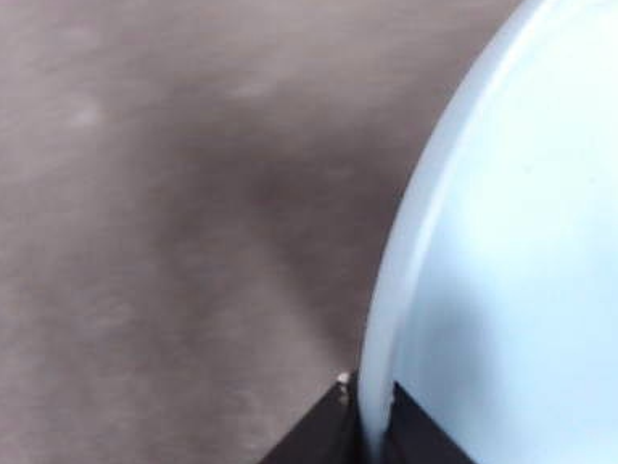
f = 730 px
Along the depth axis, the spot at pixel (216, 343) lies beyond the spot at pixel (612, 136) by 12.8 cm.
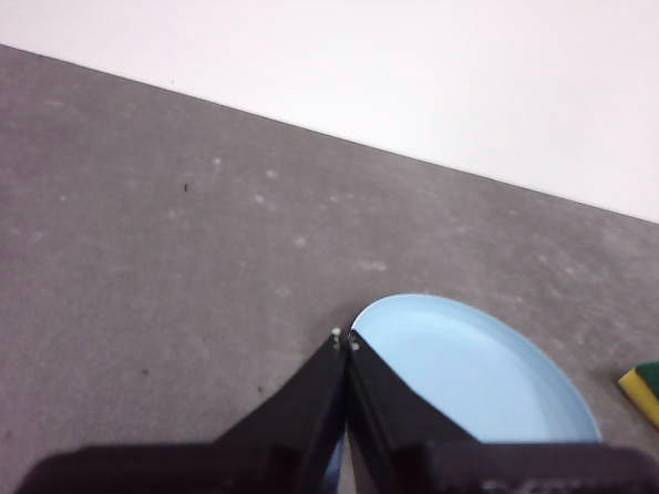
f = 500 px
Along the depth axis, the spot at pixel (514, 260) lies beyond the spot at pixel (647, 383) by 19.0 cm.
